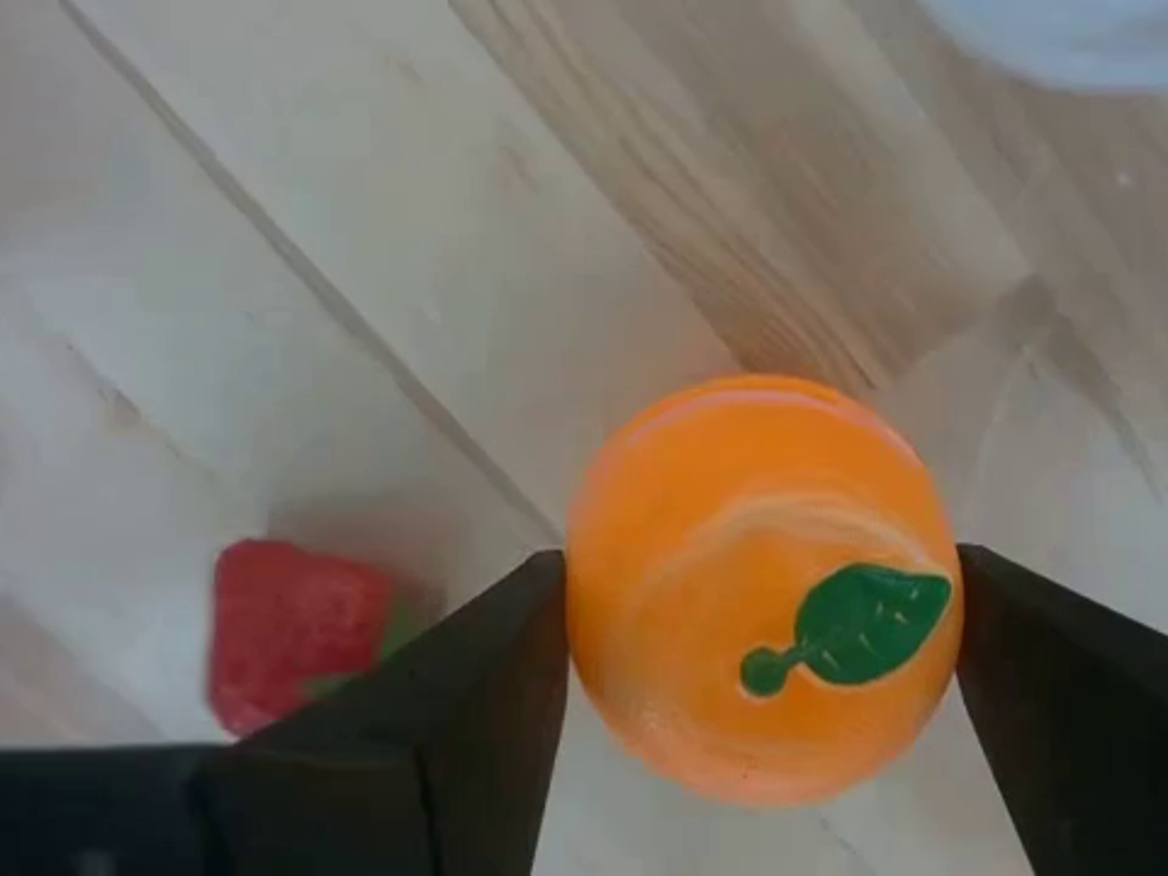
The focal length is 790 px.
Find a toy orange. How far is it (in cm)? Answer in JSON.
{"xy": [765, 585], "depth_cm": 8.6}
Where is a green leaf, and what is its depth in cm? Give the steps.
Position in the image: (872, 609)
Edges: (808, 596), (887, 672)
Span in pixels = √((887 − 808)² + (672 − 596)²) = 110 px
Real span ≈ 1.2 cm
Distance from the camera = focal length × real span ÷ span in pixels = 790 × 1.2 ÷ 110 = 8.6 cm
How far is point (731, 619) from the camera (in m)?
0.087
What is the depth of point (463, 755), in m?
0.066
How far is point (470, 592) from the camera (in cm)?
14.4
